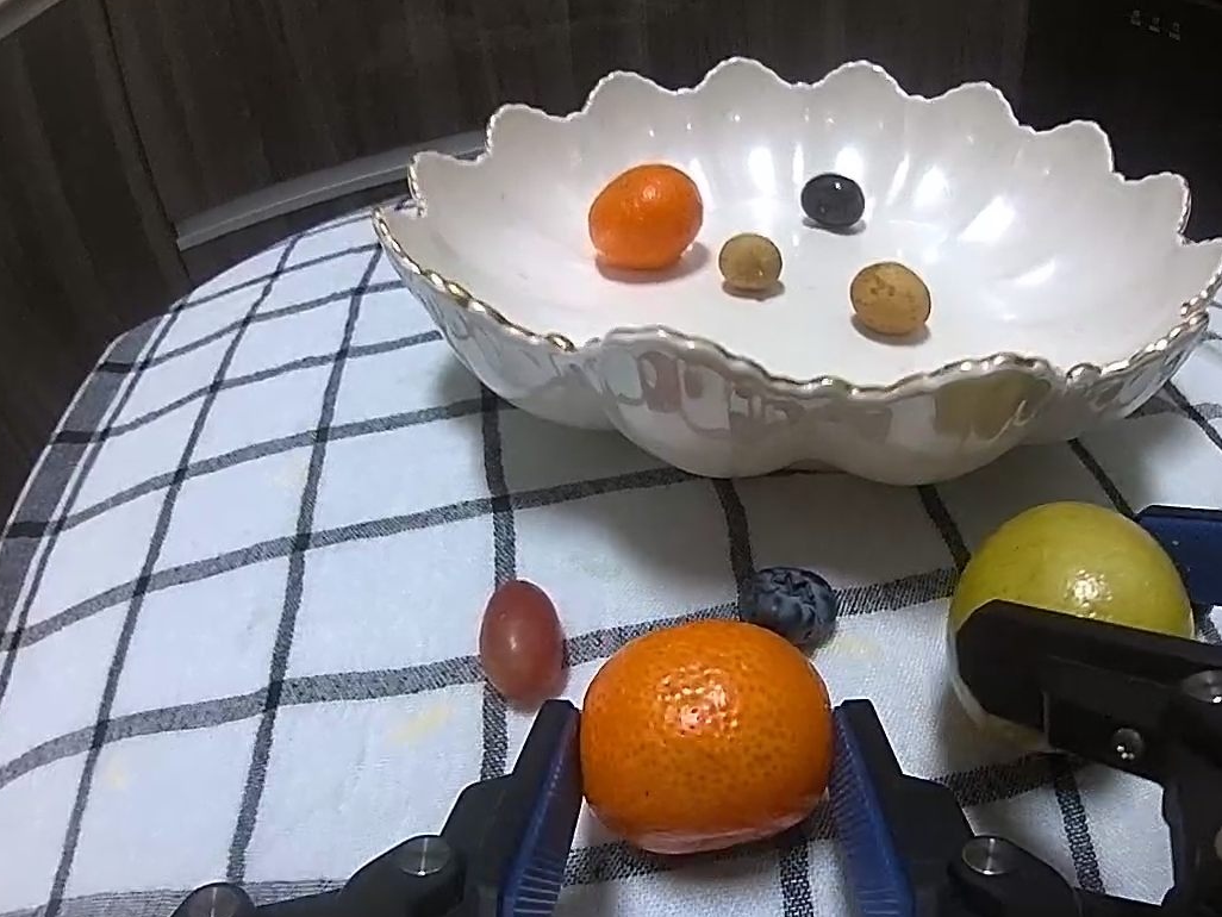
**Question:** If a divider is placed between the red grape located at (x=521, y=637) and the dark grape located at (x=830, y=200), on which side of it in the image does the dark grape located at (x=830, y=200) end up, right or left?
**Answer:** Right

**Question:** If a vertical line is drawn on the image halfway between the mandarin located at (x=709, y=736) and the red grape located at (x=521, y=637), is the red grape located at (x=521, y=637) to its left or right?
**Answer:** Left

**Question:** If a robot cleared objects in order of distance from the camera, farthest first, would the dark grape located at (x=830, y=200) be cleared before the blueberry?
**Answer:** Yes

